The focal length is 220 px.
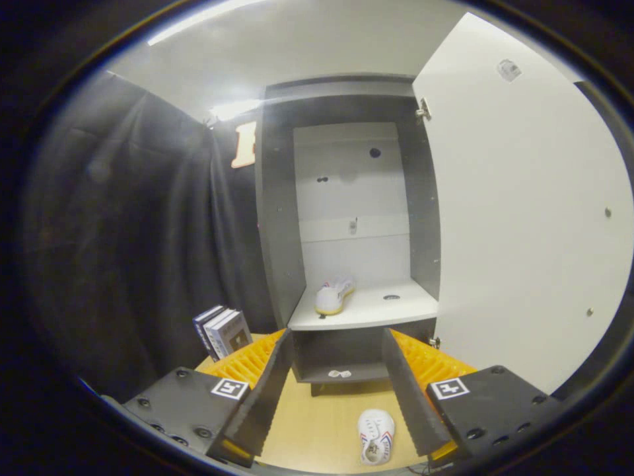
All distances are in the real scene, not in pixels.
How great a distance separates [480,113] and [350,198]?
49.9 cm

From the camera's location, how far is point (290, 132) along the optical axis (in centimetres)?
62.2

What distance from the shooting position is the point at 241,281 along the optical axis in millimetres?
964

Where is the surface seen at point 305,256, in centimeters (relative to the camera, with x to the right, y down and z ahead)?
(-3.8, 6.9, 69.6)

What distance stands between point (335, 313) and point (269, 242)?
0.740 ft

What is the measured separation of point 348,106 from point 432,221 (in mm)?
407

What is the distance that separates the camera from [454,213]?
0.318 metres

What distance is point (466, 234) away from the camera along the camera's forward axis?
0.285 metres

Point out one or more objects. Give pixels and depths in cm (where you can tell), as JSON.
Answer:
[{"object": "white shelf", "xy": [380, 309], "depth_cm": 45.1}, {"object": "shoe cabinet", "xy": [277, 218], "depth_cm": 46.5}, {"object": "pale wooden floor", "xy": [320, 423]}]

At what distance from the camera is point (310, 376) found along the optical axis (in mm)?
444

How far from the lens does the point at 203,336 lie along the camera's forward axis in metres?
0.551

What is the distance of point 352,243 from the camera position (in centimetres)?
67.5

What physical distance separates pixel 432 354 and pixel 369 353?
523 mm

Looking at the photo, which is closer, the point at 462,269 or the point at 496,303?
the point at 496,303

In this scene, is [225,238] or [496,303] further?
[225,238]

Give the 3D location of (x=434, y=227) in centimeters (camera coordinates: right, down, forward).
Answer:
(26.0, -2.9, 43.0)

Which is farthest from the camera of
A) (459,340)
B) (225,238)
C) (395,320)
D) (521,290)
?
(225,238)

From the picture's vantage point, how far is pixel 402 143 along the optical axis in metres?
0.593
